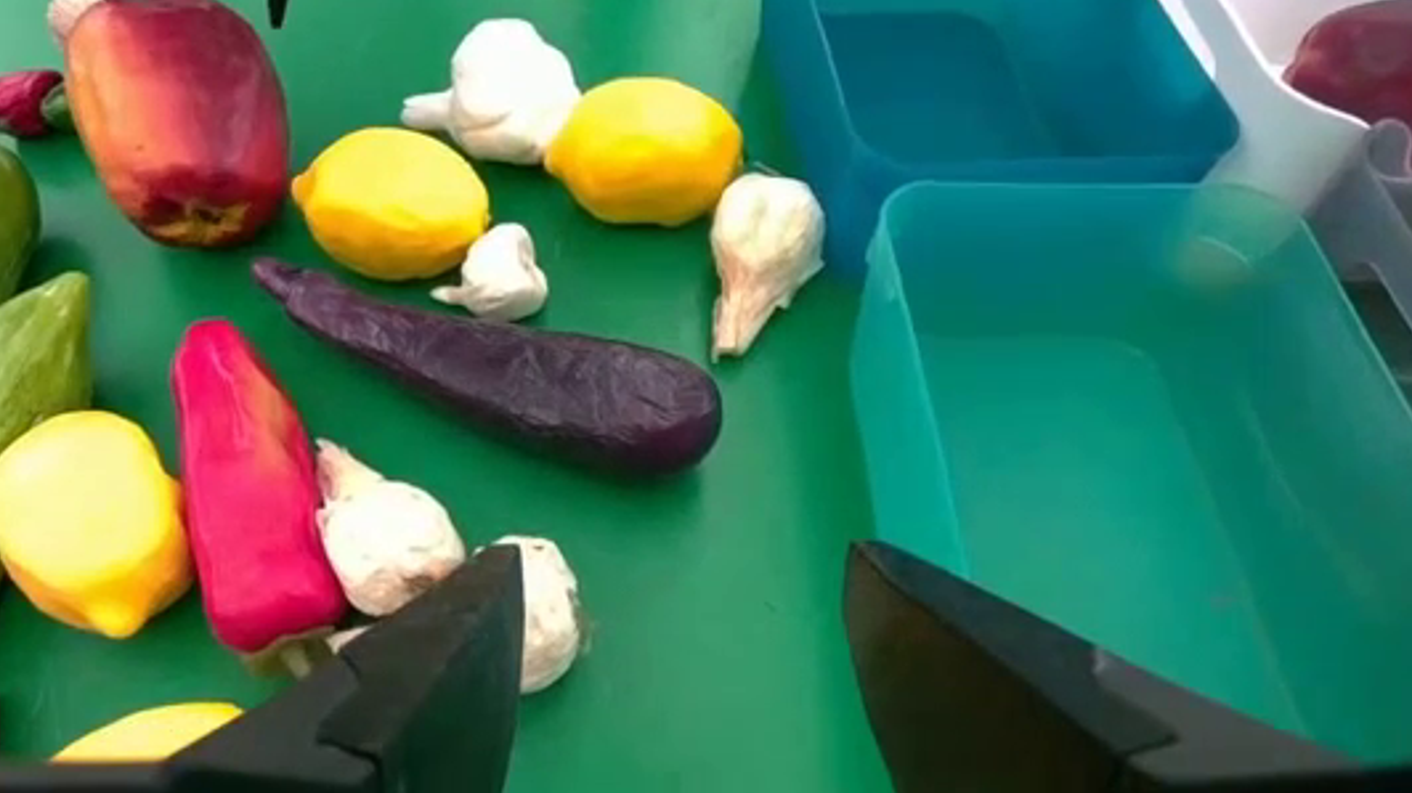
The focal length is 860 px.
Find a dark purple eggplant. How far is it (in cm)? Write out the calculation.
Position in the image: (502, 367)
Endpoints: (317, 337), (718, 431)
Span in pixels = sqrt((718 - 317)^2 + (431 - 337)^2) = 412 px
Real span: about 13.6 cm
Distance = focal length * real span / span in pixels = 860 * 13.6 / 412 = 28.4 cm
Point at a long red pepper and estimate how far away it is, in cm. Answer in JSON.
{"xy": [250, 484], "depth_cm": 24.3}
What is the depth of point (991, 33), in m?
0.402
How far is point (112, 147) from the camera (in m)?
0.284
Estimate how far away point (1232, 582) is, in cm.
26.1
